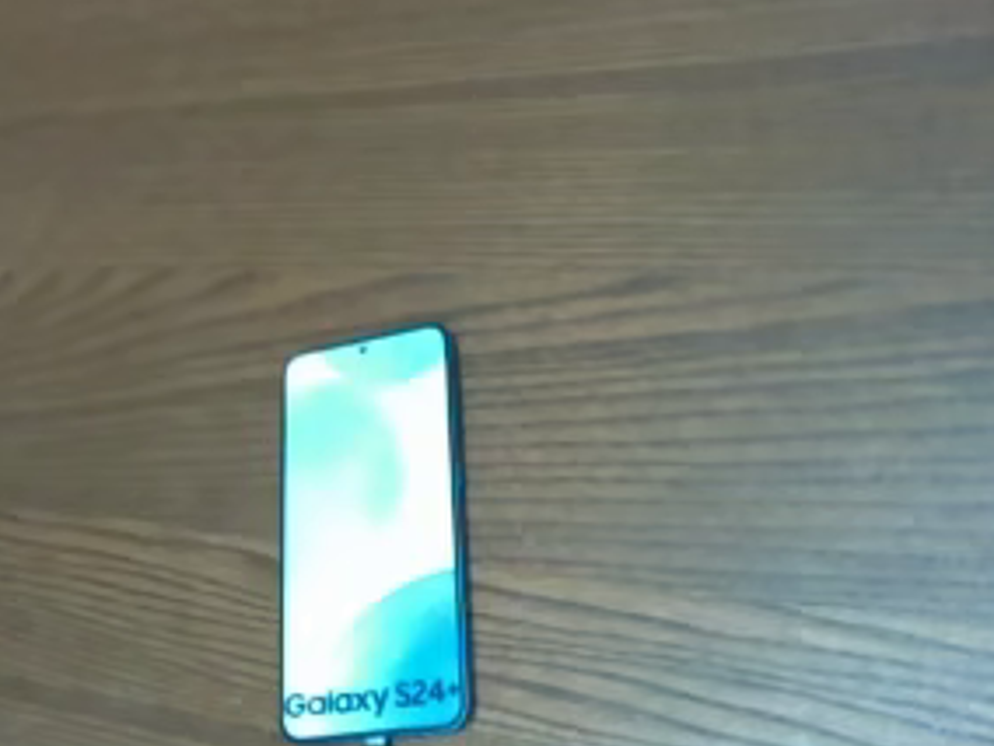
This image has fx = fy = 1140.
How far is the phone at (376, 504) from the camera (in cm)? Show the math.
Actual size: about 15.5 cm
Edge pixels: (376, 337), (376, 733)
Apparent size = 733 - 337 = 396 px
Distance from the camera = focal length * actual size / apparent size = 1140 * 15.5 / 396 = 44.6 cm
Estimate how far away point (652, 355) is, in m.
0.42
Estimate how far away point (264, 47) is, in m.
0.55
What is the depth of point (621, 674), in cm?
39.1
